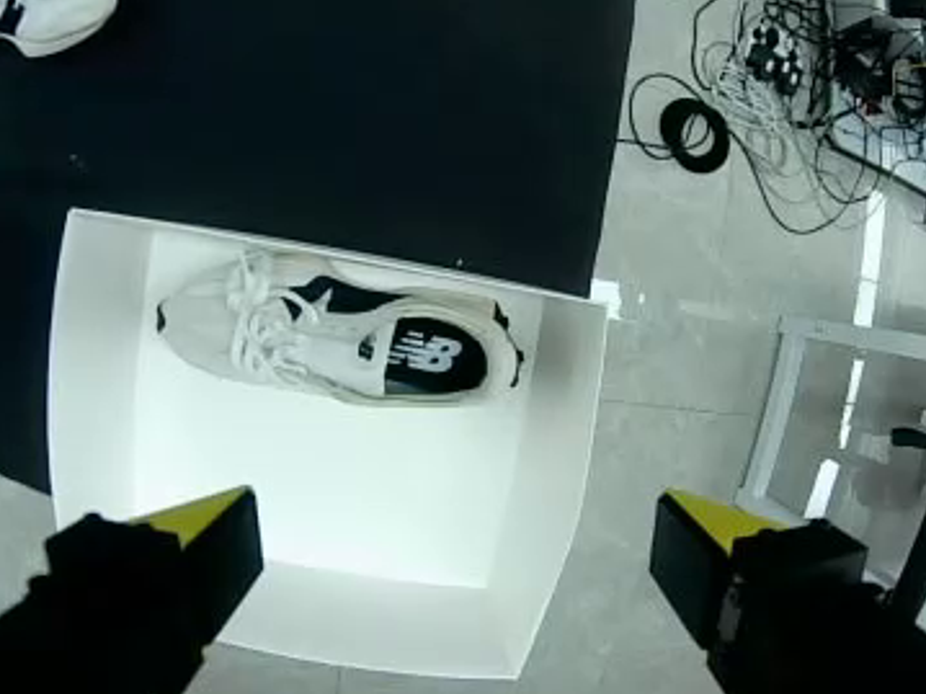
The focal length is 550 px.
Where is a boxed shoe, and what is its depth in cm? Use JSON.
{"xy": [349, 336], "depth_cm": 37.0}
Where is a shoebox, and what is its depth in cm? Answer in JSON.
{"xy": [388, 540], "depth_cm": 48.0}
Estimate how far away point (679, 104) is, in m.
1.253
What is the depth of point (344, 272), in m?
0.436
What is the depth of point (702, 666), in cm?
140.4
